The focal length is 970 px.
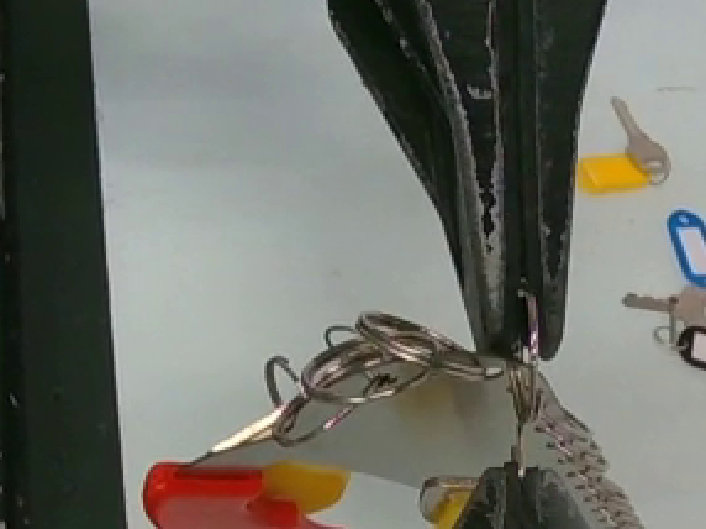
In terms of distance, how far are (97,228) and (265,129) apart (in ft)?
0.30

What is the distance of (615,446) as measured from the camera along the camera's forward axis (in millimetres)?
426

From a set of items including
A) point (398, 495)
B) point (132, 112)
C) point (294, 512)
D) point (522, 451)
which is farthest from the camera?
point (132, 112)

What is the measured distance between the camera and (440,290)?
455 millimetres

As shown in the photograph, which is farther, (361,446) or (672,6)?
(672,6)

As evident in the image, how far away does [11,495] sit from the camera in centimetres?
38.3

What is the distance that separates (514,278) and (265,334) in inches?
11.21

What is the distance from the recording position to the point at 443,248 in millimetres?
468

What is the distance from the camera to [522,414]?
16.5cm

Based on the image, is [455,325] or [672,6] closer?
[455,325]

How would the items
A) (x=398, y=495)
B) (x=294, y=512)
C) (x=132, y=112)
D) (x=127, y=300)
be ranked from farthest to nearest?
(x=132, y=112), (x=127, y=300), (x=398, y=495), (x=294, y=512)

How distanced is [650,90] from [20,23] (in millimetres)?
326

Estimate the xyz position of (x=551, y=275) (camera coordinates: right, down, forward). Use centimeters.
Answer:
(3.2, 0.2, 15.4)

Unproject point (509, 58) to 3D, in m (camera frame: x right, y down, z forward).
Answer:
(0.023, -0.030, 0.143)

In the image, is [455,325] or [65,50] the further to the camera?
[65,50]

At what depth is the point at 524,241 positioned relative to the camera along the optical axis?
0.15 m

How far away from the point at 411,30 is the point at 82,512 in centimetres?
28.2

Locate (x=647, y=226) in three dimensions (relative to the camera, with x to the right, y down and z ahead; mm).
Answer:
(155, -21, 496)

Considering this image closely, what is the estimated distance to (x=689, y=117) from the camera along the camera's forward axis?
0.54m

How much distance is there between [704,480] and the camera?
1.388ft

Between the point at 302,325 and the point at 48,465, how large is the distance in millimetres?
116

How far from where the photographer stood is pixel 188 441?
1.313 feet

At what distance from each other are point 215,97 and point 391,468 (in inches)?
13.76
